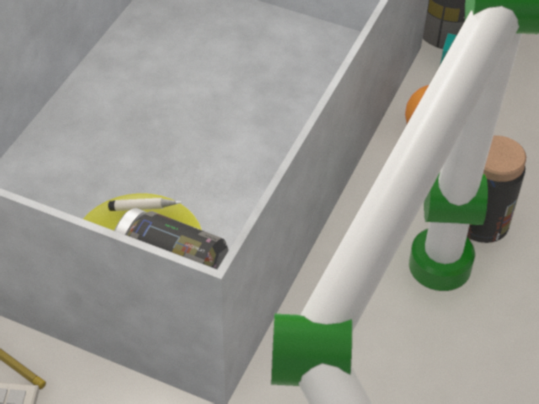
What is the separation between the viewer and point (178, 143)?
53.23 inches

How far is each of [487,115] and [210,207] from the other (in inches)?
15.58

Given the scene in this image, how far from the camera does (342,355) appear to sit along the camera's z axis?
800 mm

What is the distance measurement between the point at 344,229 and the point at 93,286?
33.7 cm

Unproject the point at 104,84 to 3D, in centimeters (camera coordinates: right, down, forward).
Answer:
(-21.2, -15.0, 141.7)

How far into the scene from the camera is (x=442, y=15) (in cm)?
142.7

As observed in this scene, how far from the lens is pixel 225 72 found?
4.707 ft

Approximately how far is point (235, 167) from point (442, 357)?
344mm

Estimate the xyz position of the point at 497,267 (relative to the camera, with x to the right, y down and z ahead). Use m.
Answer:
(0.255, 0.073, 1.240)

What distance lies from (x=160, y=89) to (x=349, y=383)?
70.1cm

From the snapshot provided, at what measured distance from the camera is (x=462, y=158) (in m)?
1.060

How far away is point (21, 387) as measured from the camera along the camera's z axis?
111.5cm

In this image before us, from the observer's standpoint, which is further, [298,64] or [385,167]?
[298,64]

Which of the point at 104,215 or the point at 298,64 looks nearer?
the point at 104,215

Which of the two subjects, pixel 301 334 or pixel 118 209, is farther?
pixel 118 209

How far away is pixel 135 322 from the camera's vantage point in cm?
107.2

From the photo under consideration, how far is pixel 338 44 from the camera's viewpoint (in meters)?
1.474
